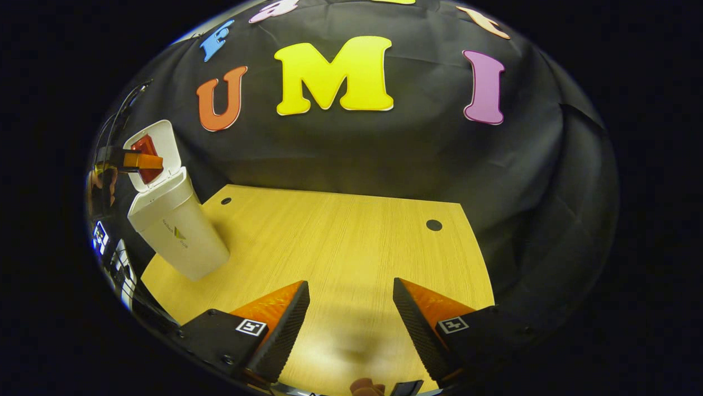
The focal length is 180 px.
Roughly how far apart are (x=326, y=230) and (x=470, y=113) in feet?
1.958

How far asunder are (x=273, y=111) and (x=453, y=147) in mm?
592

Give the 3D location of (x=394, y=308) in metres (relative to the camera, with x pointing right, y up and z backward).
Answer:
(0.090, -0.262, -0.301)

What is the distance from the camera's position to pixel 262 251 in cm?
44.0

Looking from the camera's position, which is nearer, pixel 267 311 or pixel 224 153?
pixel 267 311

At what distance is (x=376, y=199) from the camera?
64.7cm

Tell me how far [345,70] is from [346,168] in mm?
363

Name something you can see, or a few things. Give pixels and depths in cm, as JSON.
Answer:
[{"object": "wooden counter", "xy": [339, 236], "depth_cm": 49.5}]

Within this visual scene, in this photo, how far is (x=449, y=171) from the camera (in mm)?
527

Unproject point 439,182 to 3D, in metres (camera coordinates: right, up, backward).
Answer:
(0.302, 0.062, -0.562)

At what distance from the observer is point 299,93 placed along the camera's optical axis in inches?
17.43

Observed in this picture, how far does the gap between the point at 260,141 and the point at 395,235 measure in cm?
58.7

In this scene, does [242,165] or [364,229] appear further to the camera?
[242,165]

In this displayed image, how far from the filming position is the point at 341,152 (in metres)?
0.555

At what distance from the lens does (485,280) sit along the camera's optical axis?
12.48 inches

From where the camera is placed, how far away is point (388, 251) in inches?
17.42

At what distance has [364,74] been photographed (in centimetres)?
38.6
